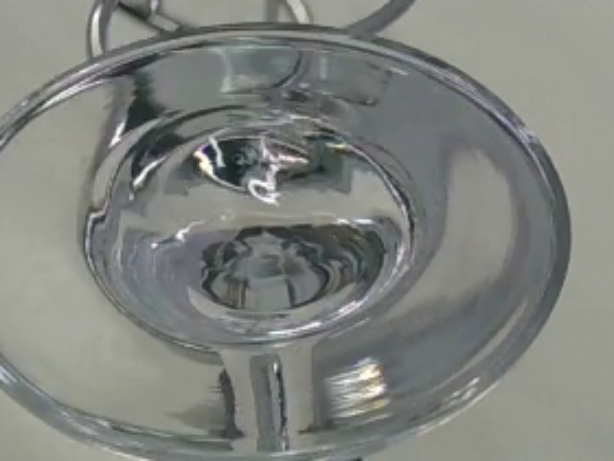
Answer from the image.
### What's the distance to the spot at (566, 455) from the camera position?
It's 14.8 inches away.

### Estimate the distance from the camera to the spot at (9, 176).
About 4.9 inches from the camera.

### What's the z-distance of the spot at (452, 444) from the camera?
Estimated at 14.8 inches.

